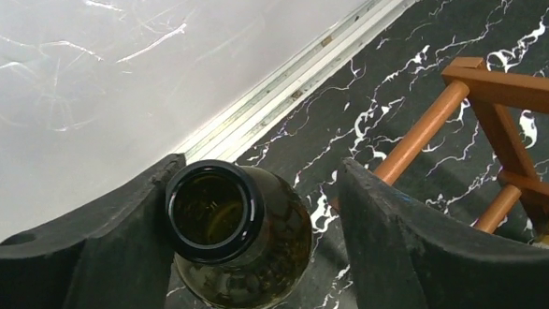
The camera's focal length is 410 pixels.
Is the green bottle at (216, 230) left or right of the robot hand? Tell me briefly. Relative to the gripper, the green bottle at (216, 230) is on the left.
